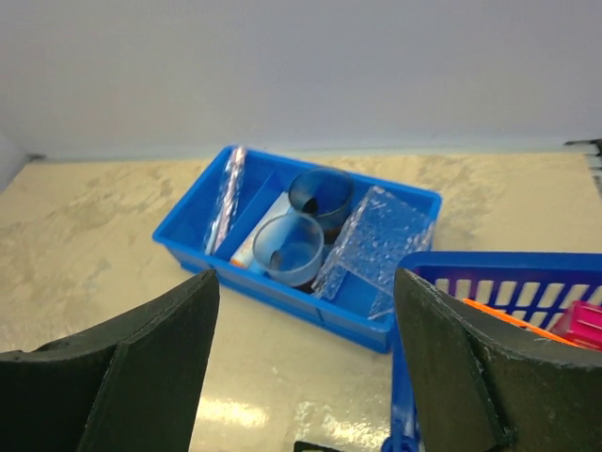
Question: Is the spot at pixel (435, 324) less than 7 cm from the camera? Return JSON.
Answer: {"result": false}

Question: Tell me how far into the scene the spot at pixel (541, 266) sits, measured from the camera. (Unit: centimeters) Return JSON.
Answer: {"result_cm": 26.5}

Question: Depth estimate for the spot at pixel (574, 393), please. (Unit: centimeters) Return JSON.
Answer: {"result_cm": 5.0}

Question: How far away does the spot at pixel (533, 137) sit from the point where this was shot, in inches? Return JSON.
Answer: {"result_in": 23.7}

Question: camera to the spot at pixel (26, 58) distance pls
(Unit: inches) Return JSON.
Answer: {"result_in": 25.5}

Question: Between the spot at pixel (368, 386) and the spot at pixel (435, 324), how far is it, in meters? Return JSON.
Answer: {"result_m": 0.359}

